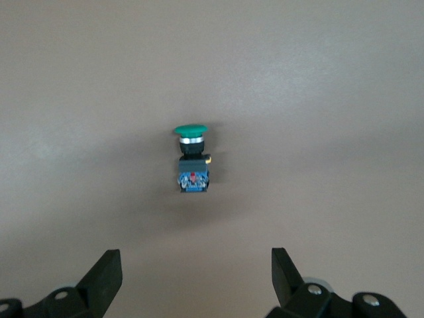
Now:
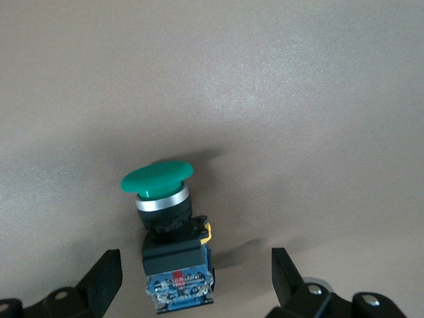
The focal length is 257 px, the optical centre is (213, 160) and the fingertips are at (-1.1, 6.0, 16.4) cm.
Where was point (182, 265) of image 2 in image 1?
[195, 170]
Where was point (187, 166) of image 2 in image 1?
[205, 127]
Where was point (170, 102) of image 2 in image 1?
[201, 96]
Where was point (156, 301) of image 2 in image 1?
[180, 186]
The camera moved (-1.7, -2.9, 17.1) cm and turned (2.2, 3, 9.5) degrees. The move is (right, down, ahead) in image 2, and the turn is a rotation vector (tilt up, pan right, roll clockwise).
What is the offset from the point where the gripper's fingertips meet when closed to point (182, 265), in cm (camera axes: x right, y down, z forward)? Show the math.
In image 1: (195, 170)
Lens distortion: small
With the camera's turn undone = (195, 170) rotated by (-2.2, -3, -9.5) degrees = (184, 184)
Disparity in y = 184 - 265 = -81 px
Pixels from centre = 184 - 160 = 24 px
Depth = (focal length * move down - pixels from centre * move ahead) / disparity = (257 * (-2.9) - 24 * 17.1) / (-81) = (-745.3 - 410.4) / (-81) = -1155.7 / (-81) = 14.3 cm
Right of the camera = (x - centre x) * depth / focal length = (182 - 213) * 14.3 / 257 = -1.7 cm
Down from the camera = (y - centre y) * depth / focal length = (265 - 160) * 14.3 / 257 = 5.8 cm
Offset = (right, down, depth) - fingertips = (-1.7, 5.8, 14.3) - (-1.1, 6.0, 16.4) = (-0.6, -0.2, -2.1) cm
Between the fingers? yes
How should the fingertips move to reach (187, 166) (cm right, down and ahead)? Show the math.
In image 1: (205, 127)
Lens distortion: small
With the camera's turn undone = (205, 127) rotated by (-2.2, -3, -9.5) degrees = (187, 140)
Disparity in y = 140 - 166 = -26 px
Pixels from centre = 140 - 160 = -20 px
Depth = (focal length * move down - pixels from centre * move ahead) / disparity = (257 * (-2.9) - (-20) * 17.1) / (-26) = (-745.3 - (-342)) / (-26) = -403.3 / (-26) = 15.5 cm
Right of the camera = (x - centre x) * depth / focal length = (187 - 213) * 15.5 / 257 = -1.6 cm
Down from the camera = (y - centre y) * depth / focal length = (166 - 160) * 15.5 / 257 = 0.4 cm
Offset = (right, down, depth) - fingertips = (-1.6, 0.4, 15.5) - (-1.1, 6.0, 16.4) = (-0.5, -5.6, -0.9) cm
Between the fingers? no
